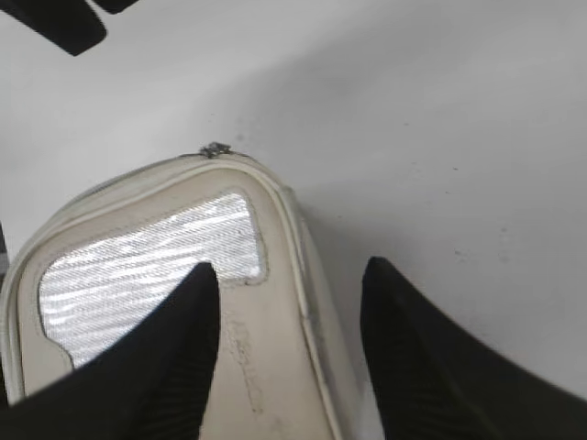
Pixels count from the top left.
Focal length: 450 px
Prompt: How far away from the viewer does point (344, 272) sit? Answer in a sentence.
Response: Point (344, 272) has a depth from the camera of 13.1 in.

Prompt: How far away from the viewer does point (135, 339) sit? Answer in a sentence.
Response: Point (135, 339) has a depth from the camera of 3.2 in.

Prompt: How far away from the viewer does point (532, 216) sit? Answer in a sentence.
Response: Point (532, 216) has a depth from the camera of 12.5 in.

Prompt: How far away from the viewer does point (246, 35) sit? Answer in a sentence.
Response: Point (246, 35) has a depth from the camera of 14.8 in.

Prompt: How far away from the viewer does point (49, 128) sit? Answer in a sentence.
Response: Point (49, 128) has a depth from the camera of 15.5 in.

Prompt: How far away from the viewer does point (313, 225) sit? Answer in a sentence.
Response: Point (313, 225) has a depth from the camera of 13.5 in.

